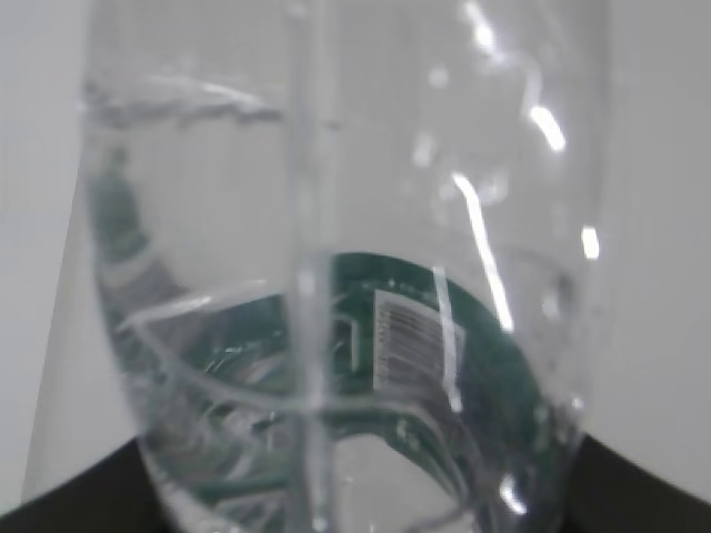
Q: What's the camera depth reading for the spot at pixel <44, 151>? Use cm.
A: Estimated at 43.1 cm.
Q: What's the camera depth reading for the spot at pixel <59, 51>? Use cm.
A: Estimated at 44.5 cm.
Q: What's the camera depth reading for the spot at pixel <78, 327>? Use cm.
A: Estimated at 41.8 cm.
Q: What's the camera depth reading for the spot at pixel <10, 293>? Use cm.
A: Estimated at 41.9 cm.
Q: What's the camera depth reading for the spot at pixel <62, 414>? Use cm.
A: Estimated at 40.9 cm.
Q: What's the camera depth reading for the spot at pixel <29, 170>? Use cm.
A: Estimated at 43.0 cm.
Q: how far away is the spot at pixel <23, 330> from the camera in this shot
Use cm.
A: About 41.3 cm from the camera.
